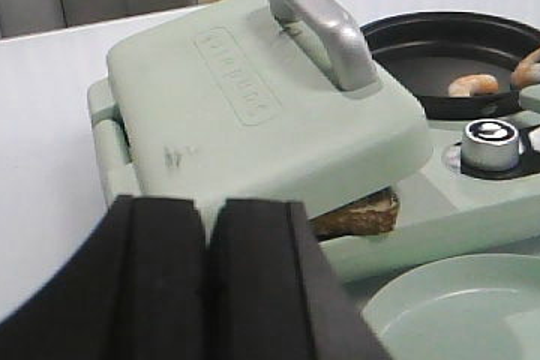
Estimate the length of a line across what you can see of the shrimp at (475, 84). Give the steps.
True size ≈ 3.6 cm
Edges: (447, 88), (497, 82)
Size in the image = √((497 − 447)² + (88 − 82)²) = 50 px
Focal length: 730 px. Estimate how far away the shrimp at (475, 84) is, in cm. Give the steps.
Depth = focal length × true size / size in the image = 730 × 3.6 / 50 = 52.6 cm
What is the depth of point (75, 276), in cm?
9.0
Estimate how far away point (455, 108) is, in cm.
51.1
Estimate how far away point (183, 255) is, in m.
0.101
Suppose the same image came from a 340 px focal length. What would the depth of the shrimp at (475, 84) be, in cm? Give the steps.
Depth = focal length × true size / size in the image = 340 × 3.6 / 50 = 24.5 cm
